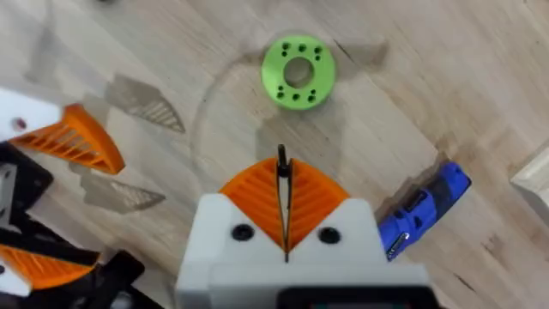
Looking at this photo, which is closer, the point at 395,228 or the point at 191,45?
the point at 191,45

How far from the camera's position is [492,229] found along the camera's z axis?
1.530 feet

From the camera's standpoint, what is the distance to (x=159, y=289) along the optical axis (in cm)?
47.1

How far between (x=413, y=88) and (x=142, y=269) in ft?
1.476

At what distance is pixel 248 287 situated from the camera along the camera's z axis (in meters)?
0.101

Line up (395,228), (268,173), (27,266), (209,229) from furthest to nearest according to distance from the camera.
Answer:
(395,228) > (27,266) > (268,173) > (209,229)

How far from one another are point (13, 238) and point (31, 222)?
0.210m

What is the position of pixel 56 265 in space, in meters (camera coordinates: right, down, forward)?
(-0.187, 0.098, 0.264)

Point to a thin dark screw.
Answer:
(281, 160)

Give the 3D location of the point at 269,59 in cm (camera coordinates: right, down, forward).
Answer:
(-1.0, -10.6, 36.8)

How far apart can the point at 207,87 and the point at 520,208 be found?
47.7 cm

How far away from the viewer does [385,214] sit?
452mm

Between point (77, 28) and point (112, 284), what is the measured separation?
0.321 metres

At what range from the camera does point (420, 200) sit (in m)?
0.414

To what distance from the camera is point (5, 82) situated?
8.74 inches

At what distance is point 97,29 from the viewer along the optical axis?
371mm

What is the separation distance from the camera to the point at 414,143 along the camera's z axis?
42.5 cm

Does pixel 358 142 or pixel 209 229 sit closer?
pixel 209 229
